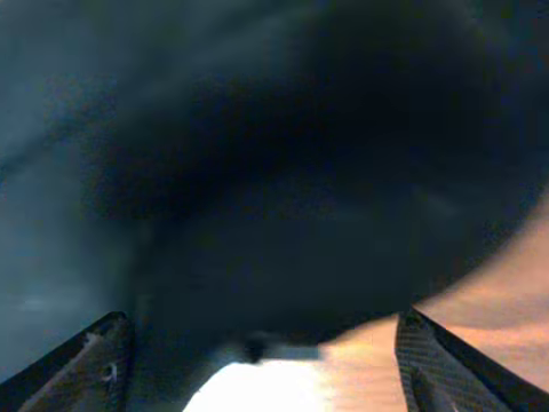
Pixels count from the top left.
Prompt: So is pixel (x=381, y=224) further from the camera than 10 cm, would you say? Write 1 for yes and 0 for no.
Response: 1

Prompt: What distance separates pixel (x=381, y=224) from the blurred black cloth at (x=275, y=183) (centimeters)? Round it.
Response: 4 cm

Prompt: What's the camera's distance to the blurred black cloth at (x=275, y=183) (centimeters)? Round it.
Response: 12 cm

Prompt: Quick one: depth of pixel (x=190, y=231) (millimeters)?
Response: 123 mm

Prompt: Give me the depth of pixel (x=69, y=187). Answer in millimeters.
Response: 117 mm

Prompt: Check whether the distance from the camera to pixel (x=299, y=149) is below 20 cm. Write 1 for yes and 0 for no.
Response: 1

